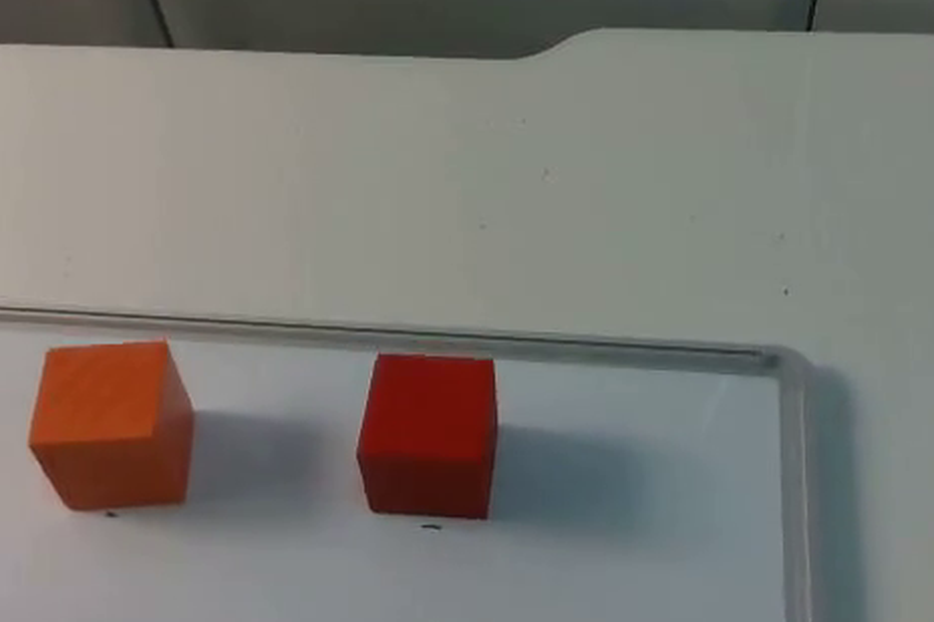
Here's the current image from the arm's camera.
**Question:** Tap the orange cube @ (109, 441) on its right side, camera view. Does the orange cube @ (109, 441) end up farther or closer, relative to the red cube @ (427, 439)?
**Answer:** farther

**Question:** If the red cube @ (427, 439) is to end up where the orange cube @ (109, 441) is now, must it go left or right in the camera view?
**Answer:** left

